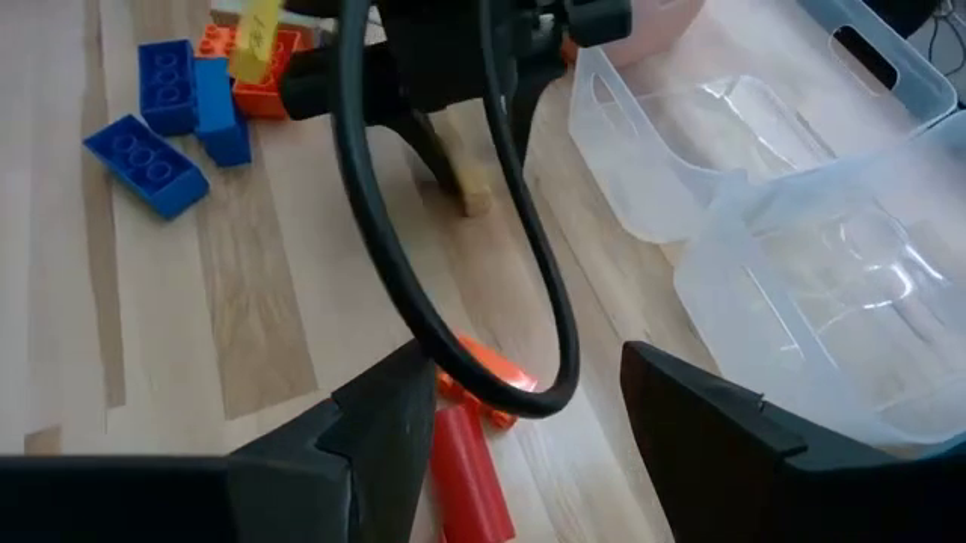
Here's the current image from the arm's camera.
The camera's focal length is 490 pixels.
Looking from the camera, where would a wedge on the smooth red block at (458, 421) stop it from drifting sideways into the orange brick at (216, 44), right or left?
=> Left.
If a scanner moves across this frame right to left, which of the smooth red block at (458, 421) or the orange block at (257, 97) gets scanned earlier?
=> The smooth red block.
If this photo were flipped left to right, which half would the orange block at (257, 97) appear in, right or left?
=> Right.
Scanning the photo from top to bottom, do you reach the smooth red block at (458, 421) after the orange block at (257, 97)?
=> Yes.
